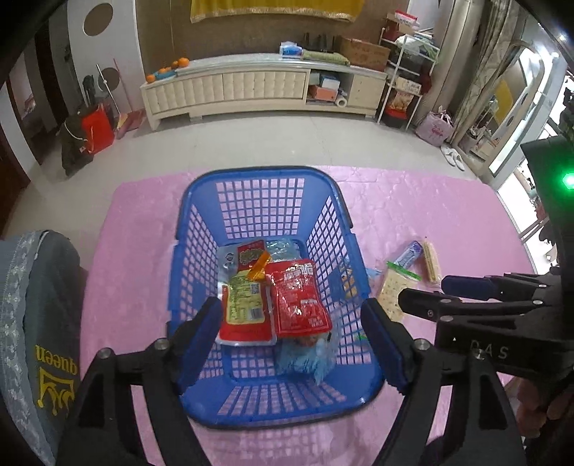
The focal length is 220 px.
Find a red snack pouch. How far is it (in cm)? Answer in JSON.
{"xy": [300, 299], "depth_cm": 22.2}
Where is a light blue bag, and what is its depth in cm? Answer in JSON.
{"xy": [305, 355], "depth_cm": 20.7}
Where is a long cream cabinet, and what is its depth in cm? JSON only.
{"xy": [229, 90], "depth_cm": 113.1}
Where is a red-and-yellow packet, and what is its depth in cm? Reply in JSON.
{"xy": [243, 305], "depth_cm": 26.9}
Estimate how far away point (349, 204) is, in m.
0.399
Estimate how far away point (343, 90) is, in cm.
128.5
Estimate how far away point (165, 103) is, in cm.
108.3
